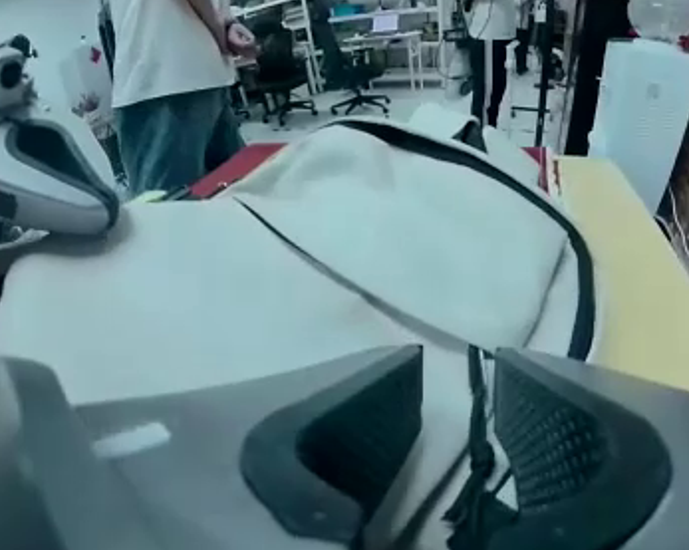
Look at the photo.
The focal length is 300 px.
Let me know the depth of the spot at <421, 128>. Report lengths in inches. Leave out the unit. 11
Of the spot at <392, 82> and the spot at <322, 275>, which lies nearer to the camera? spot at <322, 275>
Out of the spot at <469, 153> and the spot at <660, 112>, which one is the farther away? spot at <660, 112>
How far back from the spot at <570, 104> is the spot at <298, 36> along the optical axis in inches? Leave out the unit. 101
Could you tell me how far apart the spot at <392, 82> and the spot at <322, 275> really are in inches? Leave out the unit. 176
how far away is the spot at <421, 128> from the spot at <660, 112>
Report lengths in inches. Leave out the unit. 37
